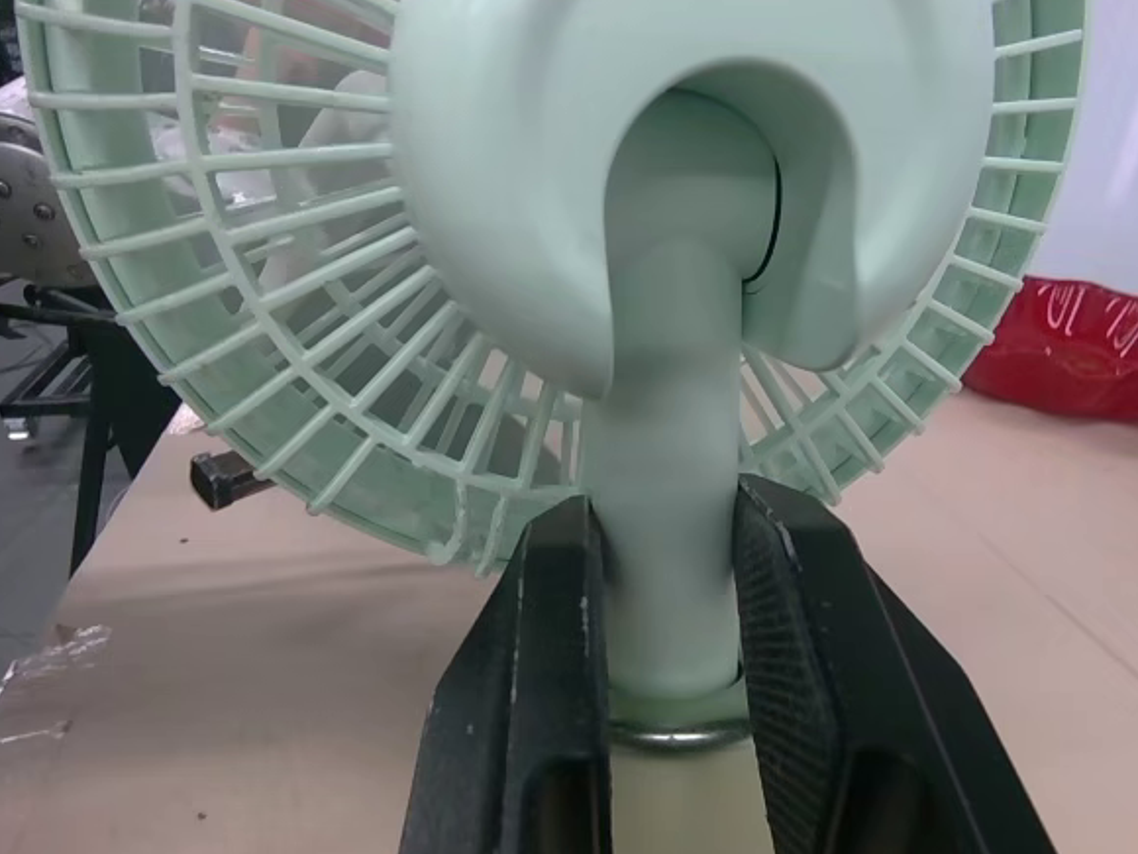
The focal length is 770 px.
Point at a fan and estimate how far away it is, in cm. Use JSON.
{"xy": [493, 242], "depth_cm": 6.0}
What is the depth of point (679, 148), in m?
0.072
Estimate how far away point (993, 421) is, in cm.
46.7
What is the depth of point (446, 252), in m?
0.062
